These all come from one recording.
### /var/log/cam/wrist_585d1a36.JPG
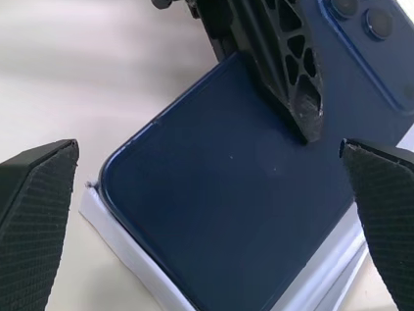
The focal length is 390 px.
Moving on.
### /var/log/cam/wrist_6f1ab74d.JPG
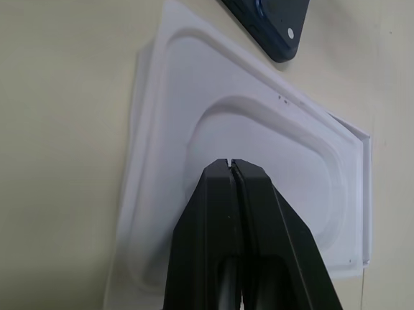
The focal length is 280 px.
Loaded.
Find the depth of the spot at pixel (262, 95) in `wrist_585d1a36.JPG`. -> The spot at pixel (262, 95) in `wrist_585d1a36.JPG` sits about 138 mm away.
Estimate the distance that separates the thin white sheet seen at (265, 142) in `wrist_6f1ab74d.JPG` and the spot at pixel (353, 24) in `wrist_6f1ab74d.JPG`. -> 197 mm
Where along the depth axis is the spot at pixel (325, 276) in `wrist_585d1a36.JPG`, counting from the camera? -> About 152 mm.
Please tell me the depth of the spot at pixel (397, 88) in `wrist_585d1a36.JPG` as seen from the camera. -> 176 mm from the camera.
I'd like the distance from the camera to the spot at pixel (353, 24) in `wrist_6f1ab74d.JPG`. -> 250 mm from the camera.
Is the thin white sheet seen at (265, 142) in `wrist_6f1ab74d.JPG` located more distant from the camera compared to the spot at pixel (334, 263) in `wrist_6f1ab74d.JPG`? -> Nope
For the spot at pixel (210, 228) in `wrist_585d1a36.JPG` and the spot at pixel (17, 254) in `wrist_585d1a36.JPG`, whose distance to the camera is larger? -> The spot at pixel (210, 228) in `wrist_585d1a36.JPG`, it's more distant.
